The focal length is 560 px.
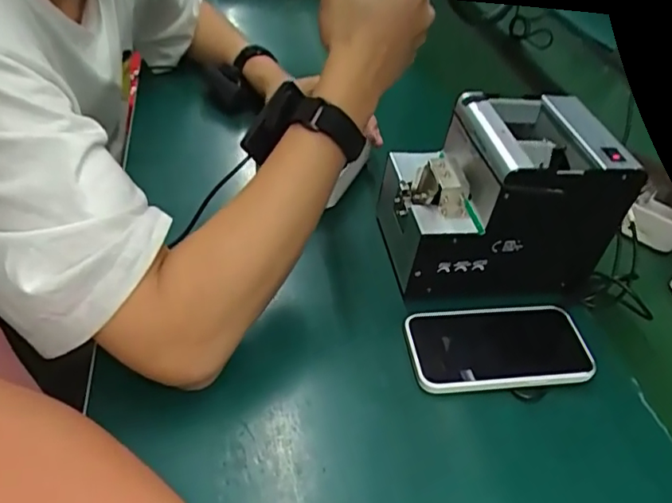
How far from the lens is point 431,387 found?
44.1 centimetres

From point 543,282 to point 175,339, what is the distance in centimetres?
33.5

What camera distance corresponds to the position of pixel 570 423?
438mm

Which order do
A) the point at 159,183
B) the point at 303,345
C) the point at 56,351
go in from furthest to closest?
the point at 159,183, the point at 303,345, the point at 56,351

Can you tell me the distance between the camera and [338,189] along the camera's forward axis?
0.606 meters

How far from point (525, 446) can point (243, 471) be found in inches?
8.34

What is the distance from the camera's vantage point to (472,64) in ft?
2.526

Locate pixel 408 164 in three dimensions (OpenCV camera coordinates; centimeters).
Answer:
(6.7, -8.1, 51.8)

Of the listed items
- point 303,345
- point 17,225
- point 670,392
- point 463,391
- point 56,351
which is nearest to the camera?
point 17,225

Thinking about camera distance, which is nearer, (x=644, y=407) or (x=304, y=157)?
(x=304, y=157)

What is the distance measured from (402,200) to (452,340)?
15.5 cm

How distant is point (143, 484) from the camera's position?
0.307 meters

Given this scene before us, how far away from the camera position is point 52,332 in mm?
377

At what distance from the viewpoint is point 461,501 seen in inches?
15.37

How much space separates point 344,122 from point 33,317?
0.253 metres

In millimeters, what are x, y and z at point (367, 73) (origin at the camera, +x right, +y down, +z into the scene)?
(25, -140, 440)

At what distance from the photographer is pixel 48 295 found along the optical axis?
1.145 feet

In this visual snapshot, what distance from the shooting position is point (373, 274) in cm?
57.6

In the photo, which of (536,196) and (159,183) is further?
(159,183)

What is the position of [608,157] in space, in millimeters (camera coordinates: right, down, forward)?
(224, -77, 459)

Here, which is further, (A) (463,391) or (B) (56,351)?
(A) (463,391)

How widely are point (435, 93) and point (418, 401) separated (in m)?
0.440

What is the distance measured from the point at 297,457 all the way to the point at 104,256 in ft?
0.624
